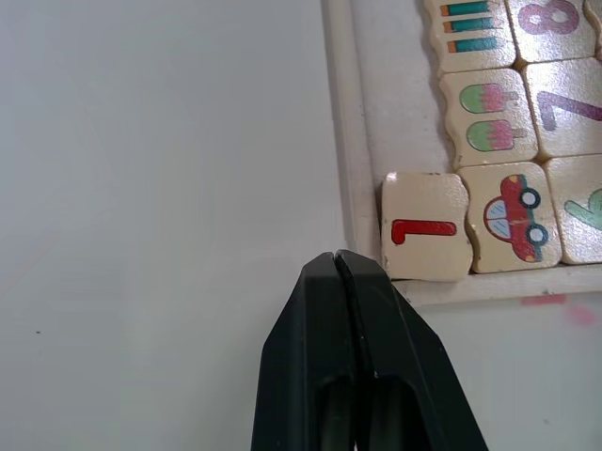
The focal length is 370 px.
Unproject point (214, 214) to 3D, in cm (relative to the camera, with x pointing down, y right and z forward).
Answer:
(-0.3, -3.0, 12.8)

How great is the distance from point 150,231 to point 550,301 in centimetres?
13.4

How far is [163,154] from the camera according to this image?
135mm

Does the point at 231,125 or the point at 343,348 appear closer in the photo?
the point at 343,348

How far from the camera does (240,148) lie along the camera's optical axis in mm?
133

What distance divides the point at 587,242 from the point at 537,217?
0.017 m

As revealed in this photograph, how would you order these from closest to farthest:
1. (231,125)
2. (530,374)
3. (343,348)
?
(343,348) → (530,374) → (231,125)

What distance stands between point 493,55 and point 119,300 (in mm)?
156

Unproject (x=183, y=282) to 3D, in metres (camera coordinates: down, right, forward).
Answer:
(0.019, -0.039, 0.124)

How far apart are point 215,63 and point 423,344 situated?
0.411ft

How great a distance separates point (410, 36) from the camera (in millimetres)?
137

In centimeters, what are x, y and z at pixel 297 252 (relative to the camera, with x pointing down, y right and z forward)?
(0.9, -0.1, 12.4)

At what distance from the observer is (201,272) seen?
0.407ft

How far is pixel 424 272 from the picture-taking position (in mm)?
117

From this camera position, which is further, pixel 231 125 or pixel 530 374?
pixel 231 125

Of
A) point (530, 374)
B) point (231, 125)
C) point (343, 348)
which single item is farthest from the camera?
point (231, 125)

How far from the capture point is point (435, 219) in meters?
0.120

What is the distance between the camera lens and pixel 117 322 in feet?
0.400

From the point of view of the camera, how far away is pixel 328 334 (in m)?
0.066

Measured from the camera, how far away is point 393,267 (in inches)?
4.64

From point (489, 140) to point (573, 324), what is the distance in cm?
6.5

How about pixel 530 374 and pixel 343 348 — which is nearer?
pixel 343 348

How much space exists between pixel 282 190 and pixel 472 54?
8.4cm
